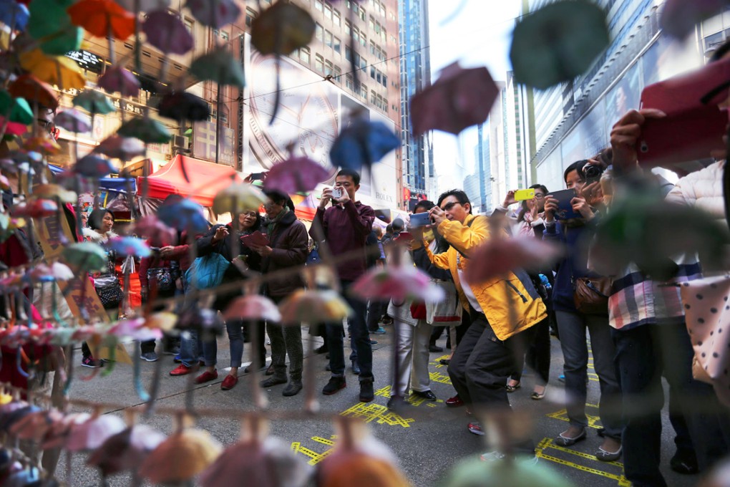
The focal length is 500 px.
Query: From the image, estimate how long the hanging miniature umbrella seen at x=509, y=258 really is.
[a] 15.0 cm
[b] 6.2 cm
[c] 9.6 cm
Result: [c] 9.6 cm
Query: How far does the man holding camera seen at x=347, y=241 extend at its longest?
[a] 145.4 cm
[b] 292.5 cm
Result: [a] 145.4 cm
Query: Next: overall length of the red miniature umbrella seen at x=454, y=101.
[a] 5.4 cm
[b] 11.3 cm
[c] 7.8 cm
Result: [b] 11.3 cm
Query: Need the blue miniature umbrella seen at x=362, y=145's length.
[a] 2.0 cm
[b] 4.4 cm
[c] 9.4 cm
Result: [c] 9.4 cm
